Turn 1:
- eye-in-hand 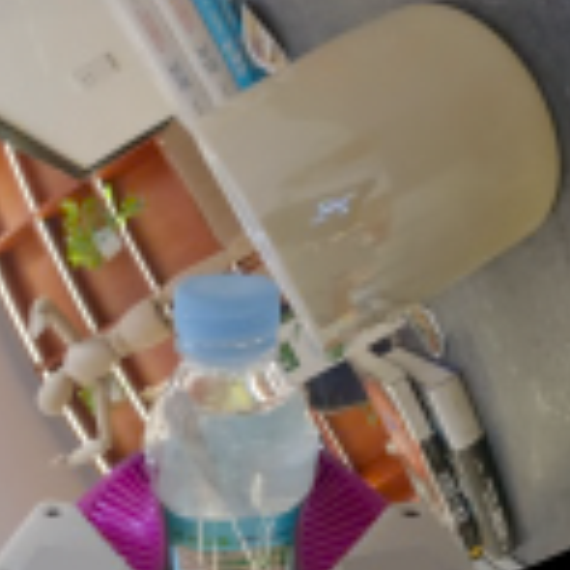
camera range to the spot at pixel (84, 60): 0.68 meters
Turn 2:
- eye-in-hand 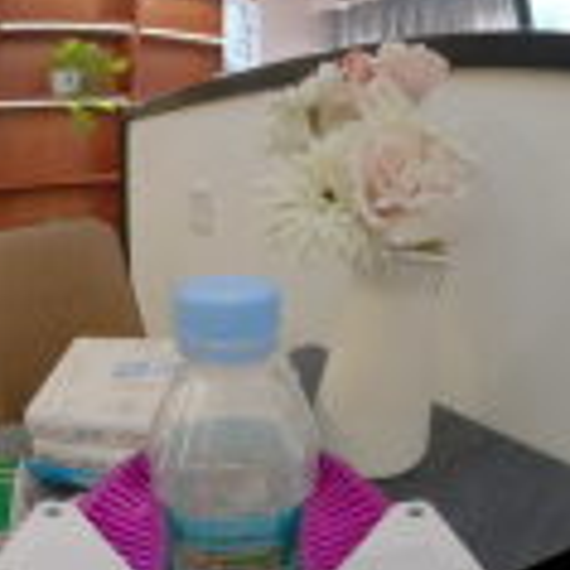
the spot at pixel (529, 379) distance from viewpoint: 0.39 meters
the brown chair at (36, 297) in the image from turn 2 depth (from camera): 0.79 meters
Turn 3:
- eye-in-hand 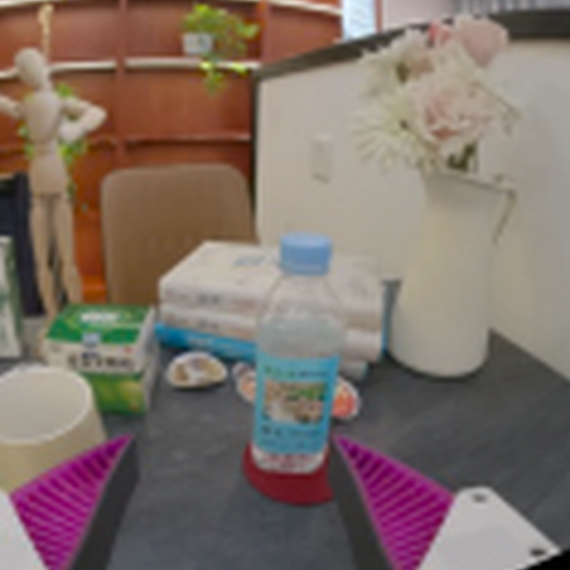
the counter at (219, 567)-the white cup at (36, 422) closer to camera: The counter
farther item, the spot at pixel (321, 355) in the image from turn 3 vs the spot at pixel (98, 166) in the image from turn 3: The spot at pixel (98, 166) in the image from turn 3
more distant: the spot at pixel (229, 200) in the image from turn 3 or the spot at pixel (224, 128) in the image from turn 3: The spot at pixel (224, 128) in the image from turn 3
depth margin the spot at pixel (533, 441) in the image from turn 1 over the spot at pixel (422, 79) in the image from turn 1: 0.11 meters
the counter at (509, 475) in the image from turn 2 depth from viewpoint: 0.35 meters
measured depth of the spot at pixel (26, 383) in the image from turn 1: 2.05 meters
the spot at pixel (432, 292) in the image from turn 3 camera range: 0.41 meters
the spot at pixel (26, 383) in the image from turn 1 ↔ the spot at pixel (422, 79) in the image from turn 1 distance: 2.55 meters
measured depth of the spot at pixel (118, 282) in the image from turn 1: 2.29 meters
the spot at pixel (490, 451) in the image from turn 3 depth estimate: 0.31 meters
